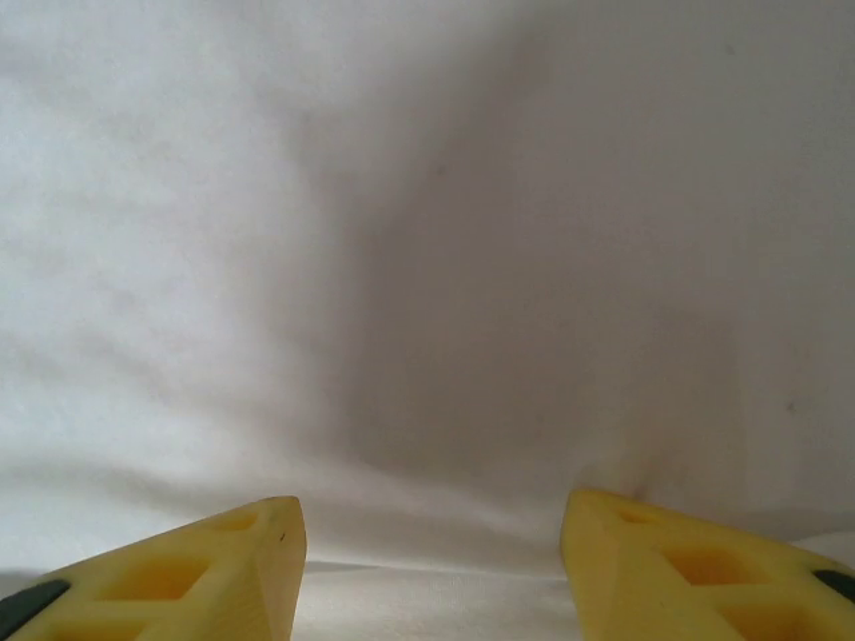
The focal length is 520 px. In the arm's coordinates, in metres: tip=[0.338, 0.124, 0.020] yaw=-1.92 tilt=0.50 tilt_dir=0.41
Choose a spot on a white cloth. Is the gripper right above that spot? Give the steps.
White cloth: pixel (422, 267)
Spot straight below the gripper: (452, 500)
Offset right in the picture: about -0.005 m
Offset up in the picture: about 0.045 m
Picture right, in the arm's axes = (cos(yaw), sin(yaw)) = (cos(-1.92), sin(-1.92)) = (-0.342, -0.940)
Picture up, in the arm's axes = (-sin(yaw), cos(yaw)) = (0.940, -0.342)
Move = offset right * picture right + offset up * picture up = -0.005 * (-0.342, -0.940) + 0.045 * (0.940, -0.342) = (0.044, -0.011) m
New position = tip + move = (0.338, 0.124) + (0.044, -0.011) = (0.382, 0.113) m
Length of the move = sqrt(0.044^2 + (-0.011)^2) = 0.045 m
Lined up (within 0.02 m)? 0.045 >= 0.02, so no
